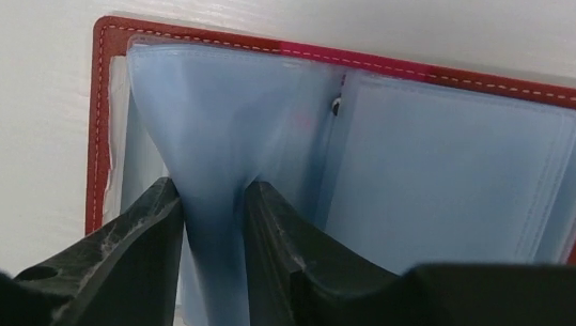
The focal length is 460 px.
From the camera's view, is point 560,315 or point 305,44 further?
point 305,44

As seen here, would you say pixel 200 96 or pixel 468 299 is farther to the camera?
pixel 200 96

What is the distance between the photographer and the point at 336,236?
153mm

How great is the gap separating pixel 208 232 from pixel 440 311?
12.3 centimetres

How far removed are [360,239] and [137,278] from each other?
9.5 cm

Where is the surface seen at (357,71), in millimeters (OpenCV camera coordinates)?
(20, -27, 139)

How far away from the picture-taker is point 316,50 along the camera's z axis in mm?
139

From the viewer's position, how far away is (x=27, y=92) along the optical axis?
0.149m

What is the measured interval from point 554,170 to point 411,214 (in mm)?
41

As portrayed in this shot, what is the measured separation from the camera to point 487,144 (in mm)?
142

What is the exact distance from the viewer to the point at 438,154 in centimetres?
14.4

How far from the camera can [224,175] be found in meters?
0.145

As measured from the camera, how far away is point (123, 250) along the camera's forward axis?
0.082 m

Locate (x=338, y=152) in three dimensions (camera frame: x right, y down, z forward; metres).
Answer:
(0.015, -0.003, 0.146)

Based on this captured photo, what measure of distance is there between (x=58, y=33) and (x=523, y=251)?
16.3 cm

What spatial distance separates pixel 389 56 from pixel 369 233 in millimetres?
55

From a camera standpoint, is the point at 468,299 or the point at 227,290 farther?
the point at 227,290

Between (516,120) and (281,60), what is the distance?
0.225 ft

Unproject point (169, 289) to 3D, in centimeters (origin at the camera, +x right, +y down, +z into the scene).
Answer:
(-2.9, 3.0, 10.9)

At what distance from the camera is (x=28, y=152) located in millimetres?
156

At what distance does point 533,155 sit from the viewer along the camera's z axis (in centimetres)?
14.3
